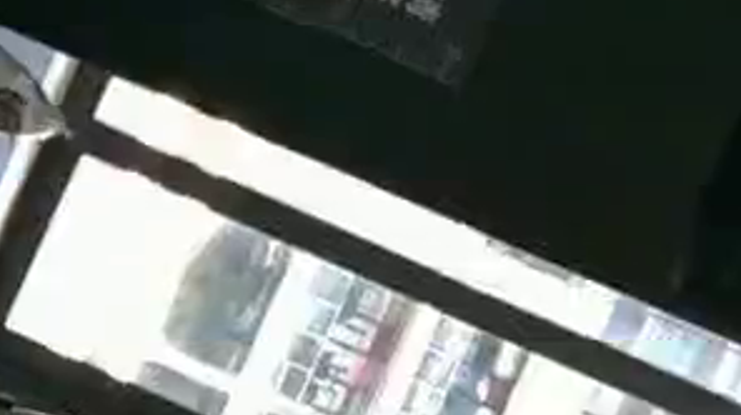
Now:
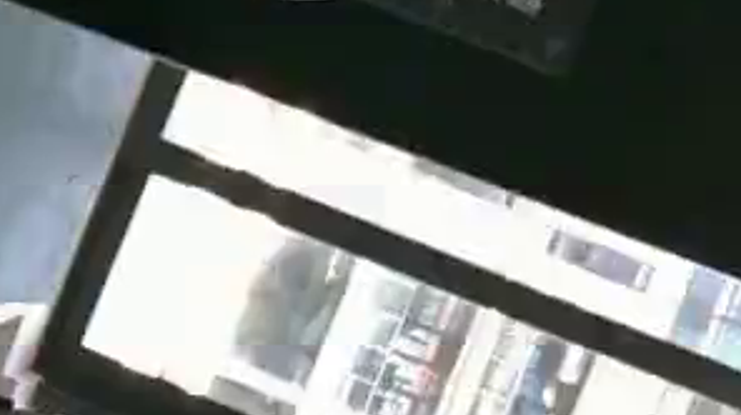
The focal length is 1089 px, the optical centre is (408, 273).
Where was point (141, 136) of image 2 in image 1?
[72, 120]
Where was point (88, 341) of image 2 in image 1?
[12, 324]
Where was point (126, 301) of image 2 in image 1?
[53, 284]
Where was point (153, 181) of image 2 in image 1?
[85, 163]
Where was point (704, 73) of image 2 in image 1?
[606, 90]
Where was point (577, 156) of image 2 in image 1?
[477, 167]
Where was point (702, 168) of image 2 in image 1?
[600, 184]
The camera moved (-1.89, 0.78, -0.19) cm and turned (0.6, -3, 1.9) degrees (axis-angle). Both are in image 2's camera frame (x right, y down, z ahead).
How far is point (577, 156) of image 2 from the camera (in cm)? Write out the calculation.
In image 1: (477, 167)
Lens distortion: small
With the camera's turn undone = (477, 167) rotated by (-0.6, 3, -1.9) degrees = (531, 175)
Disparity in x = 531 - 577 = -46 px
Pixels from centre = 531 - 408 = 123 px
Depth = (focal length * move right - pixels from centre * move ahead) / disparity = (1089 * (-1.89) - 123 * (-0.19)) / (-46) = (-2058.21 - (-23.37)) / (-46) = -2034.84 / (-46) = 44.2 cm
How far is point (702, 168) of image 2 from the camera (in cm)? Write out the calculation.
In image 1: (600, 184)
Lens distortion: small
With the camera's turn undone = (600, 184) rotated by (-0.6, 3, -1.9) degrees = (656, 187)
Disparity in x = 656 - 702 = -46 px
Pixels from centre = 656 - 408 = 248 px
Depth = (focal length * move right - pixels from centre * move ahead) / disparity = (1089 * (-1.89) - 248 * (-0.19)) / (-46) = (-2058.21 - (-47.12)) / (-46) = -2011.09 / (-46) = 43.7 cm
